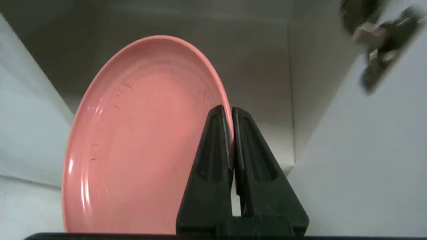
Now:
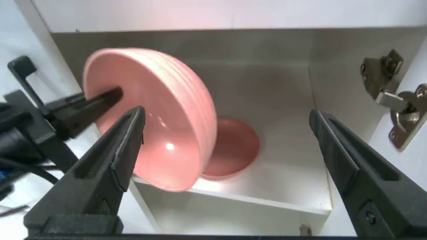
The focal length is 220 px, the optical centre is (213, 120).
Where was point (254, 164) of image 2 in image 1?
hidden
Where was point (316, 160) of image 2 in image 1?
[285, 118]
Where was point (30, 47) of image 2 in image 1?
out of view
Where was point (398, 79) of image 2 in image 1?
[380, 9]
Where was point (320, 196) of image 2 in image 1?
[285, 153]
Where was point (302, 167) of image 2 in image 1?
[271, 124]
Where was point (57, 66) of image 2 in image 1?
out of view
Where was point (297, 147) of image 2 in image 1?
[268, 105]
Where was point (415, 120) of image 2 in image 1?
[391, 55]
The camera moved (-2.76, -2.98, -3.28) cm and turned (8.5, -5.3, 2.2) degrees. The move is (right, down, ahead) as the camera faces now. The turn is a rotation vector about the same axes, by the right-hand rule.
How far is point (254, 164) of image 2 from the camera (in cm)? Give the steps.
Same point in image 1: hidden, so can't triangulate
Estimated depth ≈ 48.0 cm
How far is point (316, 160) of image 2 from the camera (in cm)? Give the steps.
Same point in image 1: (285, 118)
Lens distortion: small
Corrected for the turn = (285, 118) rotated by (-8.5, 5.3, -2.2) degrees = (310, 148)
Parallax in y = 148 - 160 = -12 px
Pixels from centre = 148 - 120 = 28 px
Depth = (focal length · move down - pixels from centre · move ahead) / parallax = (220 · (-2.98) - 28 · (-3.28)) / (-12) = (-655.6 - (-91.84)) / (-12) = -563.76 / (-12) = 47.0 cm
